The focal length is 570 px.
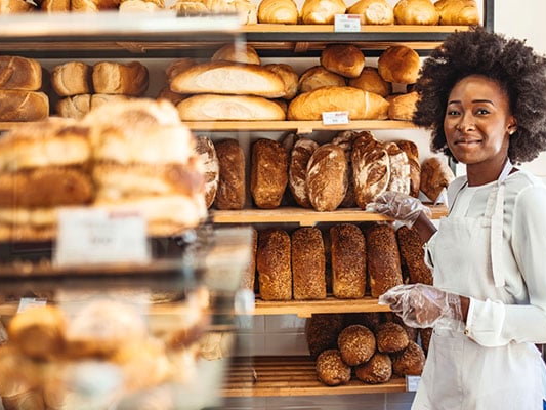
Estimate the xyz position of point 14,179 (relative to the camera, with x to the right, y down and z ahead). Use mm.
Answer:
(-288, -28, 665)

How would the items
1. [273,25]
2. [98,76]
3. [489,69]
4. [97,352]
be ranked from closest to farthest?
1. [97,352]
2. [98,76]
3. [489,69]
4. [273,25]

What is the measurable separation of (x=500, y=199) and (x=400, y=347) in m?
1.03

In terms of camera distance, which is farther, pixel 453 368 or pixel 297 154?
pixel 297 154

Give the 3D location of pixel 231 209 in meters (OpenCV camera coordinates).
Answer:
(-0.08, 0.01, 1.14)

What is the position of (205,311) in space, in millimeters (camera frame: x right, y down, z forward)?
(-78, 124, 676)

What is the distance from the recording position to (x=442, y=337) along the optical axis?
167 centimetres

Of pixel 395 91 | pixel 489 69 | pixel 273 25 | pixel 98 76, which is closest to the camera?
pixel 98 76

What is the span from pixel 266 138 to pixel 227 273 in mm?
1956

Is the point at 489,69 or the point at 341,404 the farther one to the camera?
the point at 341,404

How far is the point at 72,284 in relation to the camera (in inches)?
25.3

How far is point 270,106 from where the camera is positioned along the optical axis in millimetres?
2155

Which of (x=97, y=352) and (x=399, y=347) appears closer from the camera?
(x=97, y=352)

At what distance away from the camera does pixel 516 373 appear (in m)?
1.54

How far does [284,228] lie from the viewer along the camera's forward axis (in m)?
2.65

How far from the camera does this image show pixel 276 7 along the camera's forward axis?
220cm

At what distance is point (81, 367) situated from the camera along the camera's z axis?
648 millimetres

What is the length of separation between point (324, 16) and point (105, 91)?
1614mm

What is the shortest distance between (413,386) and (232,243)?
6.01ft

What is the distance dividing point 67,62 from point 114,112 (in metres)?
0.12

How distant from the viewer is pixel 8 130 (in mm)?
710

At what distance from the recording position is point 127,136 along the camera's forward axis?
657 millimetres

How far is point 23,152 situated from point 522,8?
8.76ft
